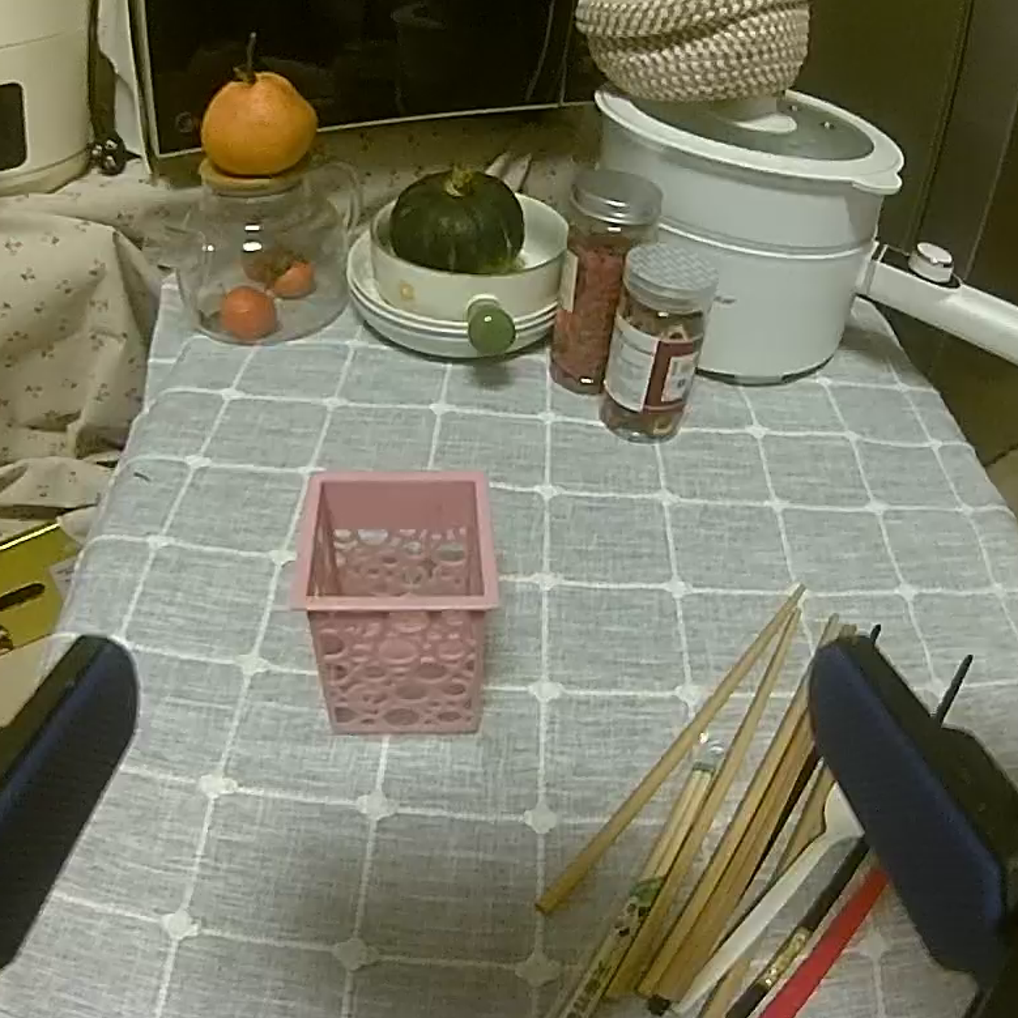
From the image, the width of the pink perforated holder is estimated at 74 mm.
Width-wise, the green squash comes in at 96 mm.
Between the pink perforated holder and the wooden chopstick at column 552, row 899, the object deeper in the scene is the pink perforated holder.
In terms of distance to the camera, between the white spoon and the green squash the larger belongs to the green squash.
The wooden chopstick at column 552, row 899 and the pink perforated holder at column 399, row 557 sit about 169 mm from each other.
